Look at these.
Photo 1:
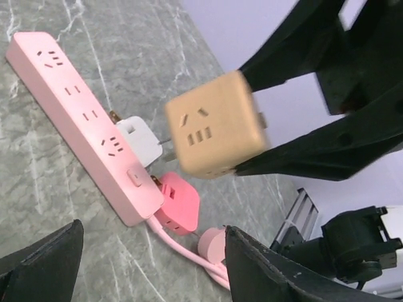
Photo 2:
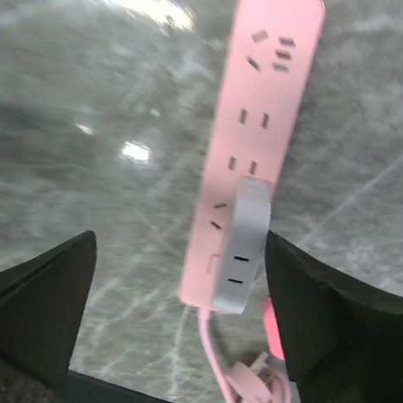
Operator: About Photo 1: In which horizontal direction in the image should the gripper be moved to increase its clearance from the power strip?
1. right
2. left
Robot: 1
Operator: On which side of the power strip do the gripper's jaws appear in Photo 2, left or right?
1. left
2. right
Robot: 1
